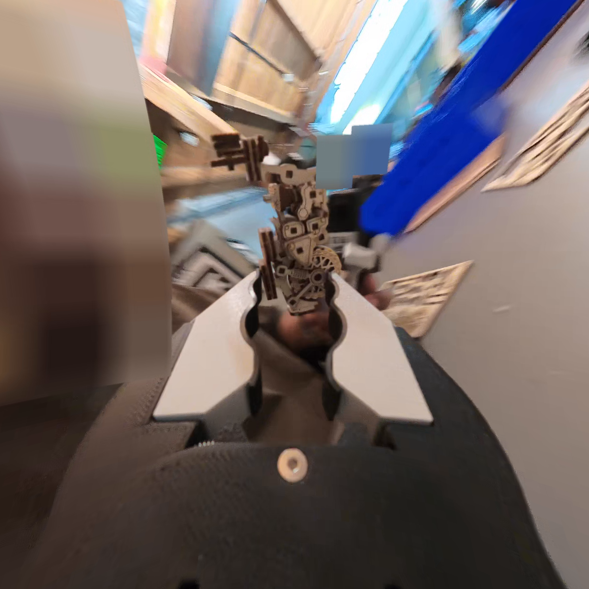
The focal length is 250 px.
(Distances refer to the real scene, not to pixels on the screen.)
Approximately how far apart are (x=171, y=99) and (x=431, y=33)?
17.613 ft

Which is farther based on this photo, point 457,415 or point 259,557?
point 457,415

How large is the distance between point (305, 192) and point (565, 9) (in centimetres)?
93.5

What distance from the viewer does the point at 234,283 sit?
0.959m

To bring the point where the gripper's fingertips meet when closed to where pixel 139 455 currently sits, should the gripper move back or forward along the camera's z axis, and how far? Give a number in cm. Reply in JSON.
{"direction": "back", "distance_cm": 9.8}

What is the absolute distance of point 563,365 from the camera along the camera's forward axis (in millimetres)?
115

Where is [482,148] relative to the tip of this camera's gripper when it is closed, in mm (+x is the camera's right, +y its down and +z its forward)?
(311, -227, 257)

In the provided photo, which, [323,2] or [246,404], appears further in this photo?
[323,2]

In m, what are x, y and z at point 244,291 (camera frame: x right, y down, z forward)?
(-0.023, -0.001, 0.111)

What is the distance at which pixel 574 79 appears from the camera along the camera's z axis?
30.3cm

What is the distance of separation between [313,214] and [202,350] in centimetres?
9.0

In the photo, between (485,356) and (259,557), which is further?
(485,356)

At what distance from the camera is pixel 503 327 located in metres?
0.157

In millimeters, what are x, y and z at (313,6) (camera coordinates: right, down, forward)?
(297, -4610, 3957)

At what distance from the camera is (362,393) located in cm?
6.8

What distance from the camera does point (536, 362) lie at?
127mm

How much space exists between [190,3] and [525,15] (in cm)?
244.4

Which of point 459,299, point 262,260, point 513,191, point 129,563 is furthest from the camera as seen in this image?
point 513,191

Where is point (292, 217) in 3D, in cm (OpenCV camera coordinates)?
(-0.1, -4.1, 13.2)

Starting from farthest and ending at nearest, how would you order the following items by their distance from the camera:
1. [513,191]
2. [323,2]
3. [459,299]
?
1. [323,2]
2. [513,191]
3. [459,299]

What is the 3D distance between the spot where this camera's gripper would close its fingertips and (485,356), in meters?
0.131

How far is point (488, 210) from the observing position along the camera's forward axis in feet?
0.901

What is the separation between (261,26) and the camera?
351.8 cm

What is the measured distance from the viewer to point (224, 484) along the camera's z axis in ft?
0.155

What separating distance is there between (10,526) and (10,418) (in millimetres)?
73

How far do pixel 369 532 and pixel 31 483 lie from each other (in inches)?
9.70

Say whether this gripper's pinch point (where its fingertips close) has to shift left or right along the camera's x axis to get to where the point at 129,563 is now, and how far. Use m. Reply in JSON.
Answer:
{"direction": "left", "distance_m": 0.026}
